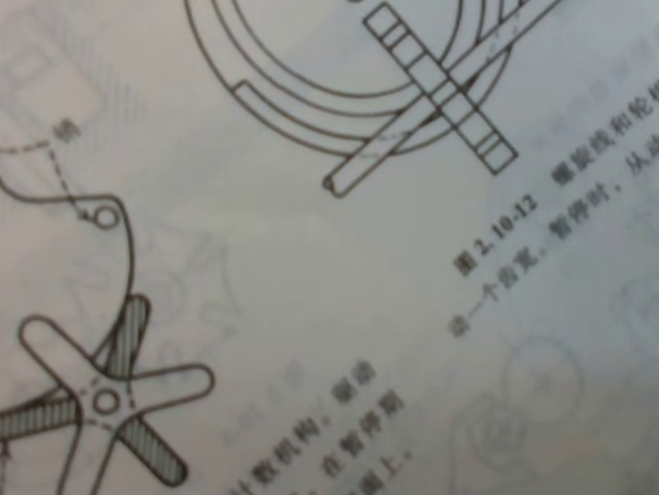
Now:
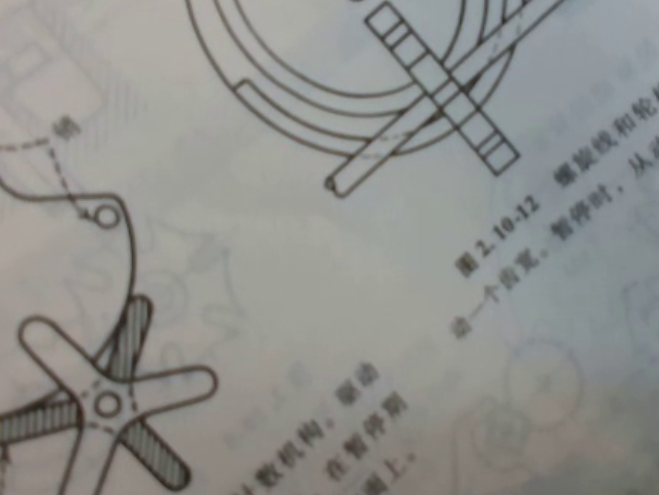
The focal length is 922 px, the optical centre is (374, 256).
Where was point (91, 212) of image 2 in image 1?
[90, 213]
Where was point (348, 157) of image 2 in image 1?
[346, 156]
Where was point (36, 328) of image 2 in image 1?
[35, 327]
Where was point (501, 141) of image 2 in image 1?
[499, 141]
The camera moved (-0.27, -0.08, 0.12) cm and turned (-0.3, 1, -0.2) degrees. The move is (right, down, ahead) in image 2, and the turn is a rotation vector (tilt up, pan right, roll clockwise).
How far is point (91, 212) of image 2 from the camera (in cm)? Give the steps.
In image 1: (90, 213)
Lens distortion: small
With the camera's turn undone = (90, 213) rotated by (0.3, -1, 0.2) degrees = (72, 207)
Parallax in x = 72 − 91 = -19 px
Pixels from centre = 72 − 374 = -302 px
Depth = (focal length × move right − pixels from centre × move ahead) ÷ parallax = (922 × (-0.27) − (-302) × 0.12) ÷ (-19) = (-248.94 − (-36.24)) ÷ (-19) = -212.7 ÷ (-19) = 11.2 cm
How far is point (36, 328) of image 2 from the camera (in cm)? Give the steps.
In image 1: (35, 327)
Lens distortion: small
With the camera's turn undone = (35, 327) rotated by (0.3, -1, 0.2) degrees = (17, 321)
Parallax in x = 17 − 36 = -19 px
Pixels from centre = 17 − 374 = -357 px
Depth = (focal length × move right − pixels from centre × move ahead) ÷ parallax = (922 × (-0.27) − (-357) × 0.12) ÷ (-19) = (-248.94 − (-42.84)) ÷ (-19) = -206.1 ÷ (-19) = 10.8 cm
